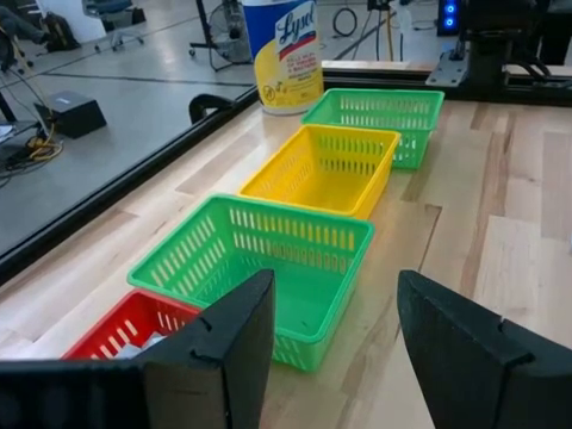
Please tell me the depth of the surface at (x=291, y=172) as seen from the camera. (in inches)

Approximately 16.3 inches.

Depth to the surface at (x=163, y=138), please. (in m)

Approximately 2.731 metres.

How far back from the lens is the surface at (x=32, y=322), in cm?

Approximately 33.5 centimetres.

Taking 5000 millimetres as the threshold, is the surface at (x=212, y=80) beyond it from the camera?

Nope.

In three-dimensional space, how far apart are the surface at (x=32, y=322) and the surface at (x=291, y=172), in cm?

Approximately 27.2 centimetres.

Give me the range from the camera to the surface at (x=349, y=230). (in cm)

Approximately 29.4 centimetres.

